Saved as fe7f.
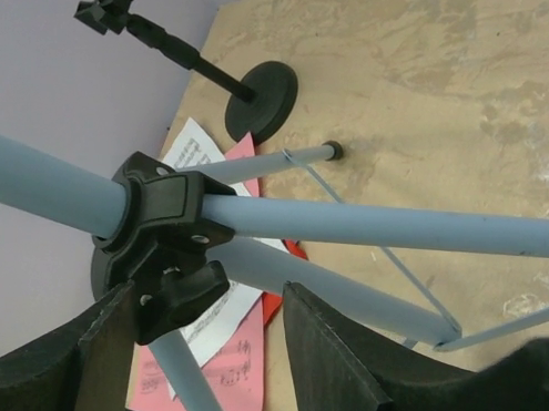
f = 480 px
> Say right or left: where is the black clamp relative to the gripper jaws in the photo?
left
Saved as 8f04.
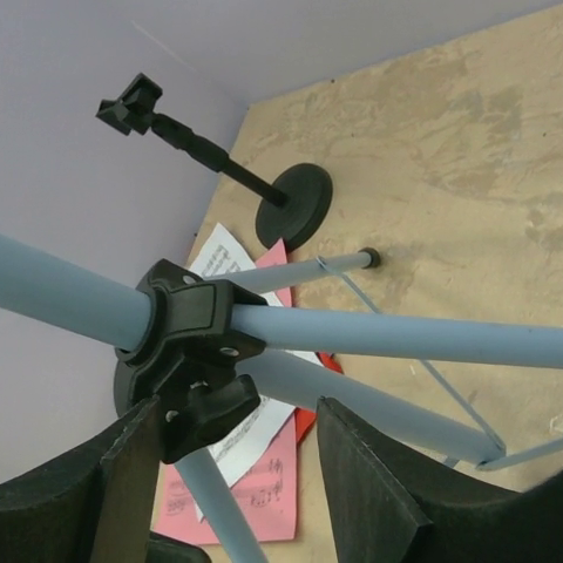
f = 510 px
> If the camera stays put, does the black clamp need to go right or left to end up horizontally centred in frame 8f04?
right
